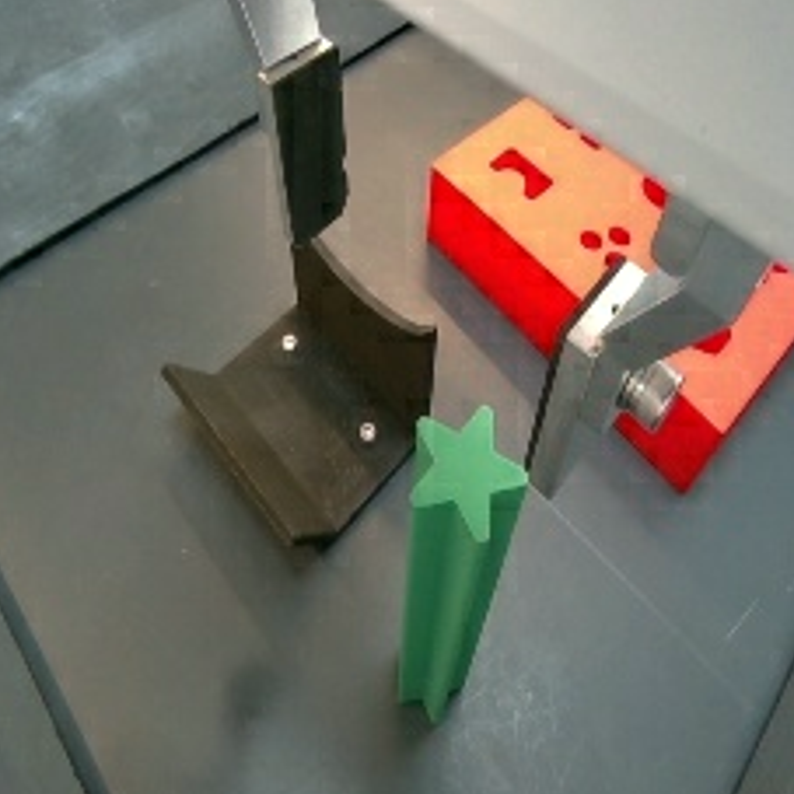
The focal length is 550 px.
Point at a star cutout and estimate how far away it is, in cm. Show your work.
Pixel: (463, 470)
Endpoints: (422, 470), (527, 476)
Apparent size = sqrt((527 - 422)**2 + (476 - 470)**2) = 105 px
Actual size ~ 3.0 cm
Depth = focal length * actual size / apparent size = 550 * 3.0 / 105 = 15.7 cm
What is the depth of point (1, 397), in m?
0.351
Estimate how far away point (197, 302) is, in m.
0.391
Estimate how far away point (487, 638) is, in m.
0.289
